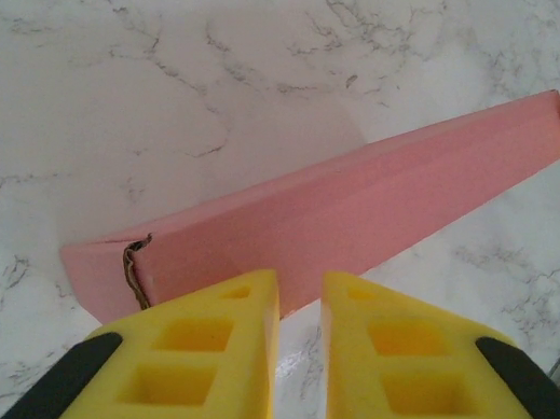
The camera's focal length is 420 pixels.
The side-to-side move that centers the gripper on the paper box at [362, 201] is 0.017 meters to the right.
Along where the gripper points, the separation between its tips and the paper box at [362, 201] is 0.028 meters.
